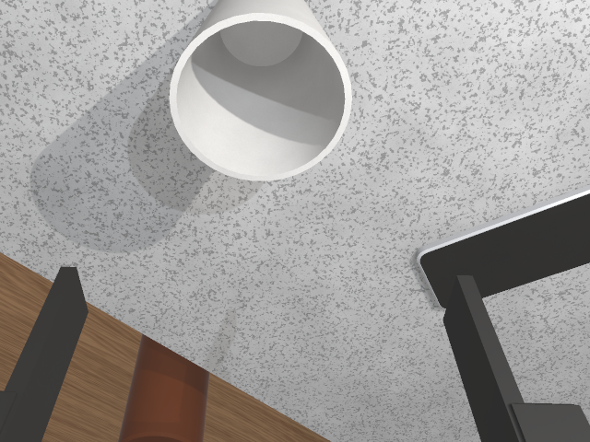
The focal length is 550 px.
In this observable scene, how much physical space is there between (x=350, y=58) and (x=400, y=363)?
0.303 meters

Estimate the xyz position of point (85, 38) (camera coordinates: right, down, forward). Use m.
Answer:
(-0.124, -0.108, 0.318)

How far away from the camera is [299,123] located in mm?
278

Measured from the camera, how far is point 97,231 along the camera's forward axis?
1.336ft

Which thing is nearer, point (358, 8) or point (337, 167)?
point (358, 8)

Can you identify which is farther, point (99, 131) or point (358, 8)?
point (99, 131)

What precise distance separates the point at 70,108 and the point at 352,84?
0.180 meters

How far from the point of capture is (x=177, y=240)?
1.365 feet

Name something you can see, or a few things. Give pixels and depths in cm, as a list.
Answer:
- phone (532, 242): 42.2 cm
- cup (260, 90): 31.1 cm

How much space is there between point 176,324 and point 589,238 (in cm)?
33.6

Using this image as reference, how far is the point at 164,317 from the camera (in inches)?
18.42

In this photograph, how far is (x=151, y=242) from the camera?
1.365 feet

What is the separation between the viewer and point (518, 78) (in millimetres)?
348

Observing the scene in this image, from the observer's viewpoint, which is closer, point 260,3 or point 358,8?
point 260,3

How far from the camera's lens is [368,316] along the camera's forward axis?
47.7 centimetres

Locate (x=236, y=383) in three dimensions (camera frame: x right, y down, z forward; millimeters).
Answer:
(-57, 158, 529)

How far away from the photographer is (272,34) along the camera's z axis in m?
0.319

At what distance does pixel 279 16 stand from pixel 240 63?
0.117 meters
